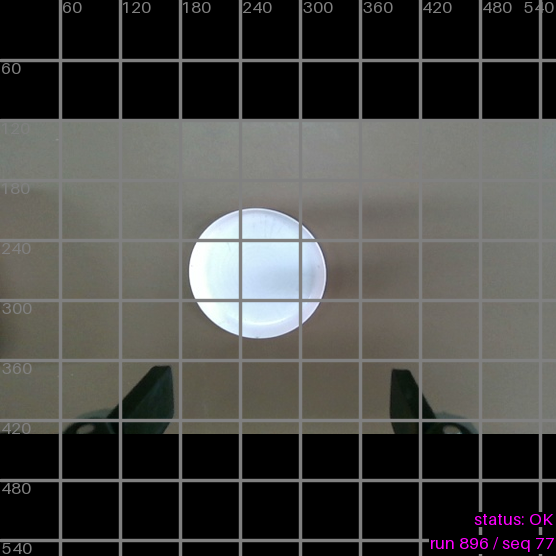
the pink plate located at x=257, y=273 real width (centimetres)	18.5
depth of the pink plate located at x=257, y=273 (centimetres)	51.9
